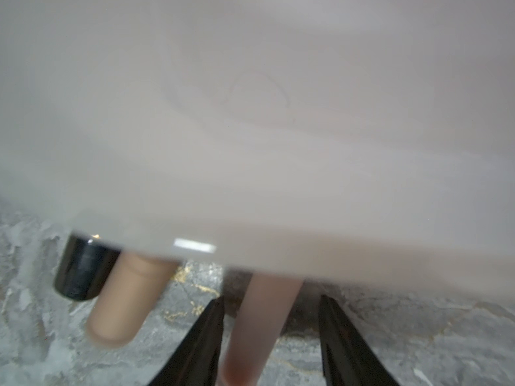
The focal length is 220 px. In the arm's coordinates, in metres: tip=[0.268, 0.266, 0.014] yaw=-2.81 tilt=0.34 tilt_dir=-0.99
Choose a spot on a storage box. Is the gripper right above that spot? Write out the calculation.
Storage box: pixel (279, 128)
Going straight down, the gripper lands at: (286, 313)
Offset right in the picture ≈ -0.005 m
Offset up in the picture ≈ 0.072 m
Picture right, in the arm's axes = (cos(yaw), sin(yaw)) = (cos(-2.81), sin(-2.81)) = (-0.946, -0.326)
Picture up, in the arm's axes = (-sin(yaw), cos(yaw)) = (0.326, -0.946)
Move = offset right × picture right + offset up × picture up = -0.005 × (-0.946, -0.326) + 0.072 × (0.326, -0.946) = (0.028, -0.066) m
New position = tip + move = (0.268, 0.266) + (0.028, -0.066) = (0.296, 0.200) m
Distance to move = √(0.028² + (-0.066)²) = 0.072 m
Lined up (within 0.02 m)? 0.072 ≥ 0.02, so no
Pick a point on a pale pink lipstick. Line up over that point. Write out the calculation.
Pale pink lipstick: pixel (261, 330)
Going straight down, the gripper lands at: (286, 313)
Offset right in the picture ≈ -0.009 m
Offset up in the picture ≈ 0.000 m
Picture right, in the arm's axes = (cos(yaw), sin(yaw)) = (cos(-2.81), sin(-2.81)) = (-0.946, -0.326)
Picture up, in the arm's axes = (-sin(yaw), cos(yaw)) = (0.326, -0.946)
Move = offset right × picture right + offset up × picture up = -0.009 × (-0.946, -0.326) + 0.000 × (0.326, -0.946) = (0.009, 0.003) m
New position = tip + move = (0.268, 0.266) + (0.009, 0.003) = (0.277, 0.269) m
Distance to move = √(0.009² + 0.003²) = 0.009 m
Already lined up (within 0.02 m)? 0.009 < 0.02, so yes
